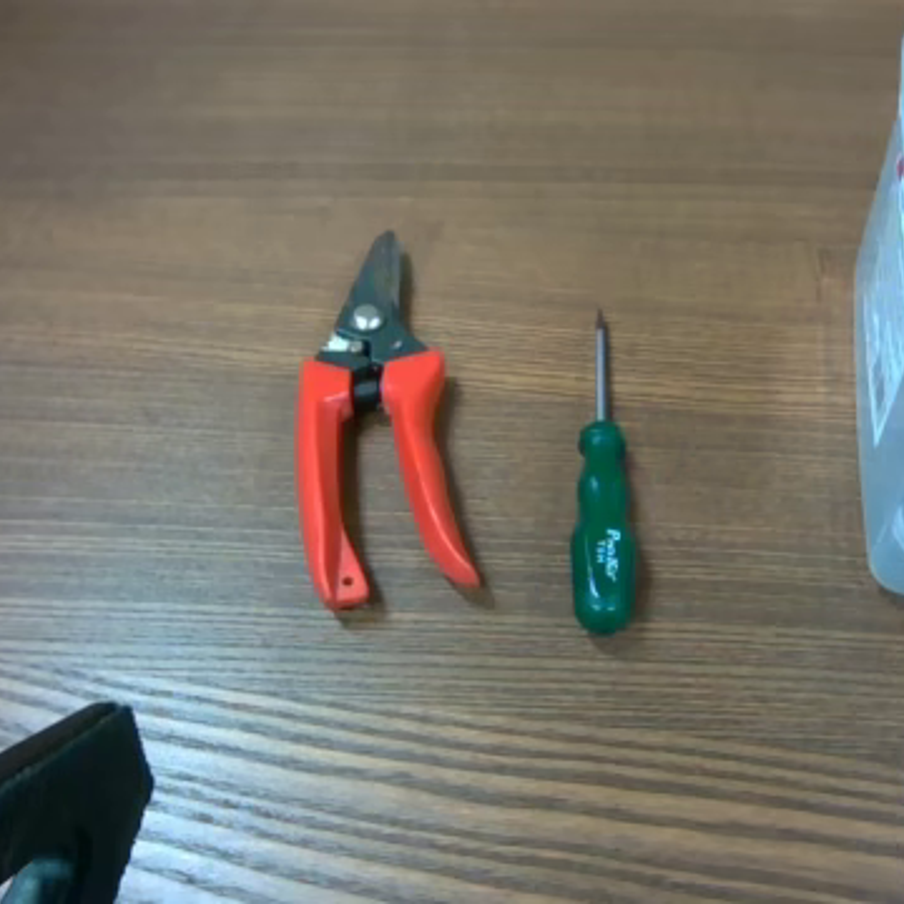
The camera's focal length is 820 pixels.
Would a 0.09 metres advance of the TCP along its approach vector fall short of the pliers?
yes
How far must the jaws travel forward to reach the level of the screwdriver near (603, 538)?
0.129 metres
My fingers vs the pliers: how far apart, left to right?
left: 0.056 metres
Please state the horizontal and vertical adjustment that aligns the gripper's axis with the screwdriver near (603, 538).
right: 0.020 metres, down: 0.052 metres
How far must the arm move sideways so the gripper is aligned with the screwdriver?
right: 0.020 metres
